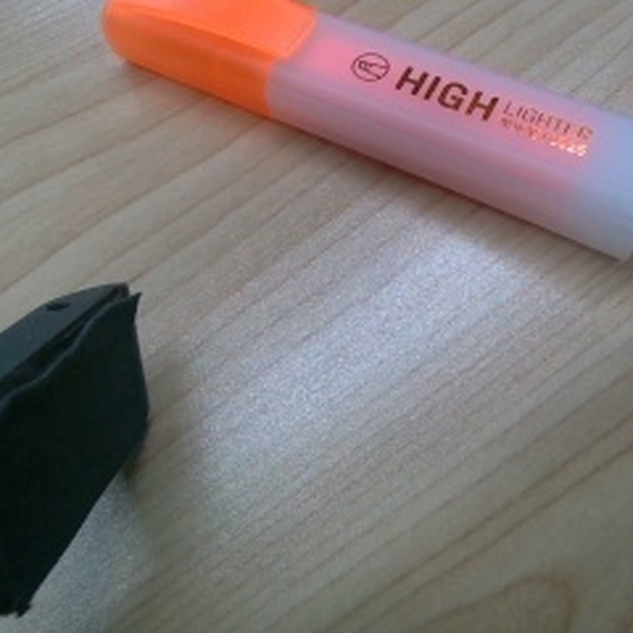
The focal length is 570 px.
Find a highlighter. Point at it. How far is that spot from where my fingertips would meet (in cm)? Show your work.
Where the fingertips would meet: pixel (437, 349), depth ≈ 11.2 cm
Highlighter: pixel (576, 167), depth ≈ 9.8 cm
Ahead = object depth - fingertip depth = 9.8 - 11.2 = -1.4 cm
Right of the fingertips ≈ 2.3 cm
Down from the fingertips ≈ -3.2 cm
Straight-line distance = √(ahead² + right² + down²) = √((-1.4)² + 2.3² + (-3.2)²) = 4.2 cm
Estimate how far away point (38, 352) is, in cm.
6.5
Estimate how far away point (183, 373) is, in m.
0.098
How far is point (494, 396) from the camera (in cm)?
9.7
